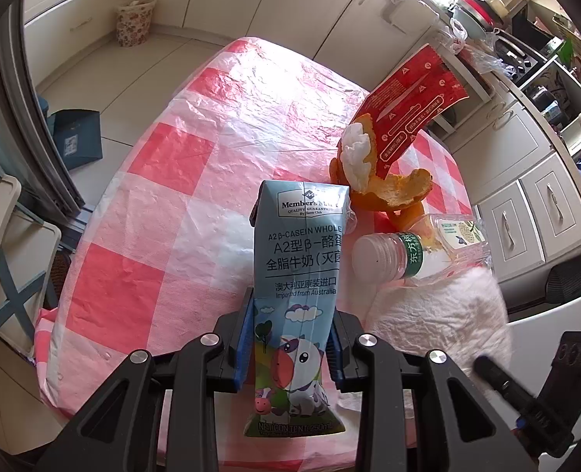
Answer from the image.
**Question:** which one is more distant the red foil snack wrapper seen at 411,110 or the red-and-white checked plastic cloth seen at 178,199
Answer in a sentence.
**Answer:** The red foil snack wrapper is the more distant one.

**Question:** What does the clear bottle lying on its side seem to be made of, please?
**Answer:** Clear plastic

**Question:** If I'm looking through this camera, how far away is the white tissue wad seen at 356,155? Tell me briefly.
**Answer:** Maybe 165 millimetres.

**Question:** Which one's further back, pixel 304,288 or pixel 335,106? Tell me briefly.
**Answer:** Looks like pixel 335,106.

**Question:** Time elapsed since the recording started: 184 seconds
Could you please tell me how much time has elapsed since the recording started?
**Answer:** 184 seconds

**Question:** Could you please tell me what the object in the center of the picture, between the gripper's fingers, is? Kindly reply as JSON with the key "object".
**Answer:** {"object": "milk carton"}

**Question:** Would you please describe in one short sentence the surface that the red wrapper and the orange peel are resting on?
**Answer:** They are on a table covered with a red-and-white checked cloth.

